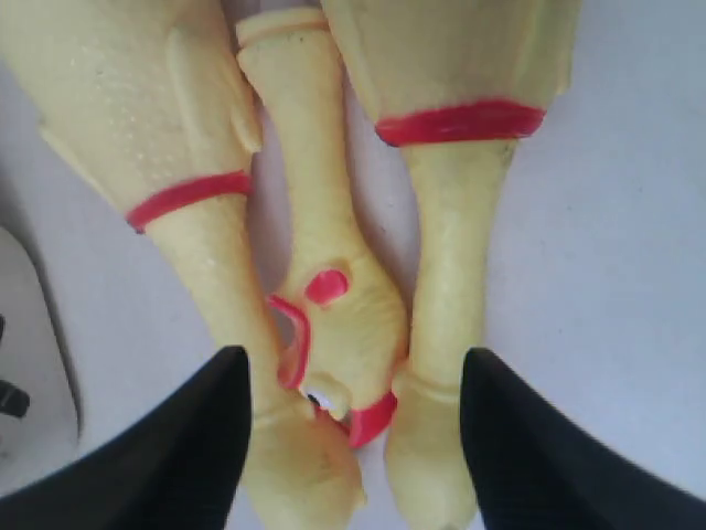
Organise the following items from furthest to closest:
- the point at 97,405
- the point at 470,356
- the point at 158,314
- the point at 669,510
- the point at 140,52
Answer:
1. the point at 97,405
2. the point at 158,314
3. the point at 140,52
4. the point at 470,356
5. the point at 669,510

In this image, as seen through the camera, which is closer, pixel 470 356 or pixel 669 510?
pixel 669 510

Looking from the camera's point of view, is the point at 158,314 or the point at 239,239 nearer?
the point at 239,239

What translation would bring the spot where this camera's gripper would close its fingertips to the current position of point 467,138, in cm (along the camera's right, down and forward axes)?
(3.3, -6.3, 4.5)

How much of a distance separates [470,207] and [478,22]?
54 millimetres

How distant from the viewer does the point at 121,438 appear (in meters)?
0.080

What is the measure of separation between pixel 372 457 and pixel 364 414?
1.85 inches

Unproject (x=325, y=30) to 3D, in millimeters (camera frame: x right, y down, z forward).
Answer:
(-9, -76, 198)

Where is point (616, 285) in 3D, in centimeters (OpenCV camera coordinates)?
(9.9, 1.7, 20.5)

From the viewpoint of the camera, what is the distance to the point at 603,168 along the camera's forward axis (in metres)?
0.201

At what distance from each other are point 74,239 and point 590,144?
250mm

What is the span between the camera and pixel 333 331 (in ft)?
0.668

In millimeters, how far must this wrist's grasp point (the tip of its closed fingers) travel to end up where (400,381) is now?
85

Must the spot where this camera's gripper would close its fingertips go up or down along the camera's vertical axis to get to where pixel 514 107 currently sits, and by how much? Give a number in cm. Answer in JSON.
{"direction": "up", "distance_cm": 7.1}

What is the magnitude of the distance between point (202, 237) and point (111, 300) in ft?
0.361

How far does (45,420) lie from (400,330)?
19.3cm

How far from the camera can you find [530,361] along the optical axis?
219mm

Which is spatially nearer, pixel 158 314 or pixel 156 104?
pixel 156 104

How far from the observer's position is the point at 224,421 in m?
0.098

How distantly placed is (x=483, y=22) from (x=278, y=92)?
0.080 meters

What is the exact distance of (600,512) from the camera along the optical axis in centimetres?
6.2

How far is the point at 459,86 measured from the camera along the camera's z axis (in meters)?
0.160

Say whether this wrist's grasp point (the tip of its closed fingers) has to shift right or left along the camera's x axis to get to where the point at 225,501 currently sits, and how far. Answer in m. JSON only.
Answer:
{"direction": "left", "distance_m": 0.025}

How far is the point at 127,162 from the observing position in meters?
0.197

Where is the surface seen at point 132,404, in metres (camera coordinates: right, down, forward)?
(-0.116, 0.087, 0.291)

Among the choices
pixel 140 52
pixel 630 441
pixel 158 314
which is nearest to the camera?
pixel 140 52

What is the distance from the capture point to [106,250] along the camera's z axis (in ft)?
0.920
